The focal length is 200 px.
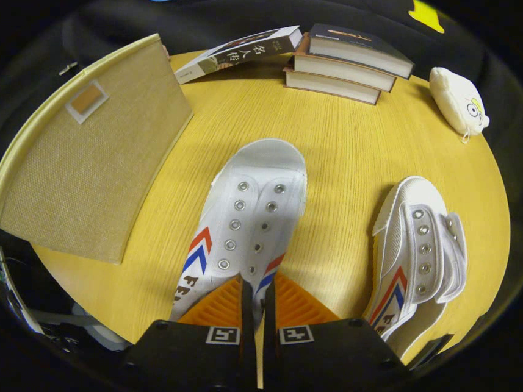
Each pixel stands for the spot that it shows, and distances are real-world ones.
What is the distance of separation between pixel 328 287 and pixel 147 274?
0.193 m

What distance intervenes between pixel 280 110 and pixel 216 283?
10.84 inches

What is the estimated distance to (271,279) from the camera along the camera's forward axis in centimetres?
13.1

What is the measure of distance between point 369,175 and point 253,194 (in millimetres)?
151

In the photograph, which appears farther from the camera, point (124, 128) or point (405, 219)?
point (124, 128)

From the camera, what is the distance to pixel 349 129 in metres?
0.253

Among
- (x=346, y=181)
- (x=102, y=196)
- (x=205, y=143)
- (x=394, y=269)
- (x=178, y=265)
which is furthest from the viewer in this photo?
(x=205, y=143)

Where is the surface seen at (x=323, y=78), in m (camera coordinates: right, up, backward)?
(0.103, 0.224, -0.266)

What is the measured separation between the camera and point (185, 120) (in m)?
0.268

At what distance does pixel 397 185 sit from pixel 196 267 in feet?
0.664

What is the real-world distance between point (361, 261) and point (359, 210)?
0.063m

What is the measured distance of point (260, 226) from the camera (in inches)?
5.89

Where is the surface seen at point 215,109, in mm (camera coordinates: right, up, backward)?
(-75, 162, -295)

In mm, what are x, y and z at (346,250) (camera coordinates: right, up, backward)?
(84, -62, -179)

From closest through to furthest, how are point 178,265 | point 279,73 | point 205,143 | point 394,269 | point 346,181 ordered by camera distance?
point 394,269, point 178,265, point 346,181, point 205,143, point 279,73

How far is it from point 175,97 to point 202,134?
0.075 m

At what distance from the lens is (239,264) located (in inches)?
5.57

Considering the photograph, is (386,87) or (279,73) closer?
(386,87)

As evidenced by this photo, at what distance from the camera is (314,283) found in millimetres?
167

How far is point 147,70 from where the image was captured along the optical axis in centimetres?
15.3

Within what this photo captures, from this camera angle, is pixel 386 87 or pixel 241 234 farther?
pixel 386 87

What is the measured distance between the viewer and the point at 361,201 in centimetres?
20.2

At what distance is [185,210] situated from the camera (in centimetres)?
21.7
